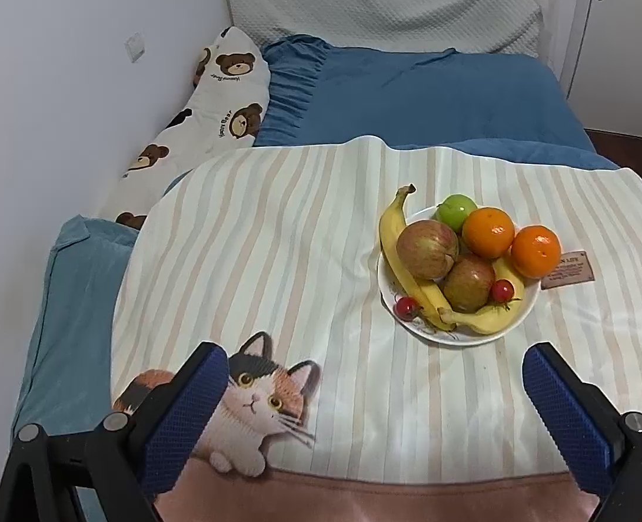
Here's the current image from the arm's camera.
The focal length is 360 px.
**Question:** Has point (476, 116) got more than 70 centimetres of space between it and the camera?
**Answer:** yep

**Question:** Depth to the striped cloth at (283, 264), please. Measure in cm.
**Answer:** roughly 44.6 centimetres

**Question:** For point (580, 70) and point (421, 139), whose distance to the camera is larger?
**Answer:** point (580, 70)

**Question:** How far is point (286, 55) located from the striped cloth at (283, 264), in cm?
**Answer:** roughly 135.2 centimetres

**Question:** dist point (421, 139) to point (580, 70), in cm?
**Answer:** roughly 122.8 centimetres

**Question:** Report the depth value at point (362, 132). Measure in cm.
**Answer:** roughly 110.1 centimetres

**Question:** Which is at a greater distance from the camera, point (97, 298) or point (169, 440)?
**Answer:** point (97, 298)

